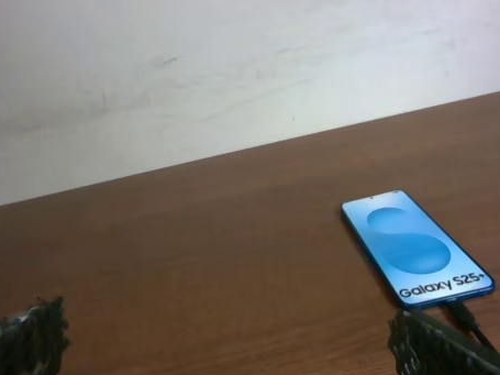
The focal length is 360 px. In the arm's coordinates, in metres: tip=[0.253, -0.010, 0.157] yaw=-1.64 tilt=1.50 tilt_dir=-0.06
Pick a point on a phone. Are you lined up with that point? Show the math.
Phone: at (433, 274)
Spot straight below the gripper: below the image
Error right in the image ≈ 0.136 m
Error up in the image ≈ 0.163 m
Image right, in the arm's axes = (cos(yaw), sin(yaw)) = (cos(-1.64), sin(-1.64)) = (-0.069, -0.998)
Image up, in the arm's axes = (-sin(yaw), cos(yaw)) = (0.998, -0.069)
Move = error right × image right + error up × image up = 0.136 × (-0.069, -0.998) + 0.163 × (0.998, -0.069) = (0.153, -0.147) m
Target = tip + move = (0.253, -0.010) + (0.153, -0.147) = (0.406, -0.157) m
Distance to move = √(0.153² + (-0.147)²) = 0.212 m
Lined up (within 0.02 m)? 0.212 ≥ 0.02, so no
